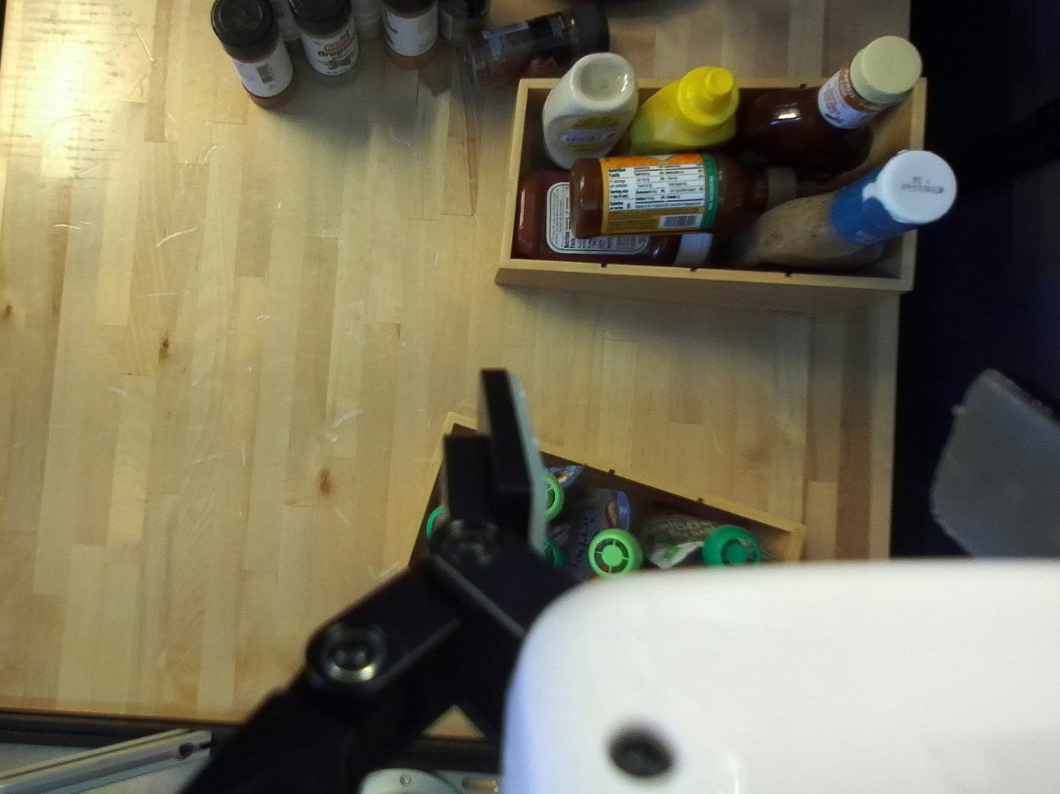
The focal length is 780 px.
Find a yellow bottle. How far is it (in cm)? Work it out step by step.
Location: (683, 120)
Edges: (635, 116), (737, 102)
Apparent size = sqrt((737 - 635)**2 + (116 - 102)**2) = 103 px
Real size ~ 6.7 cm
Distance = focal length * real size / apparent size = 780 * 6.7 / 103 = 50.7 cm
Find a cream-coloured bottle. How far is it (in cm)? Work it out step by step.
Location: (589, 109)
Edges: (556, 85), (622, 135)
Apparent size = sqrt((622 - 556)**2 + (135 - 85)**2) = 83 px
Real size ~ 5.7 cm
Distance = focal length * real size / apparent size = 780 * 5.7 / 83 = 53.6 cm
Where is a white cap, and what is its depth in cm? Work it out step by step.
Location: (915, 184)
Edges: (885, 163), (946, 212)
Apparent size = sqrt((946 - 885)**2 + (212 - 163)**2) = 78 px
Real size ~ 4.3 cm
Distance = focal length * real size / apparent size = 780 * 4.3 / 78 = 43.0 cm
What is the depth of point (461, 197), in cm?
64.9
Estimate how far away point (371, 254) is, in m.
0.646
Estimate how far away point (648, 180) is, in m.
0.526
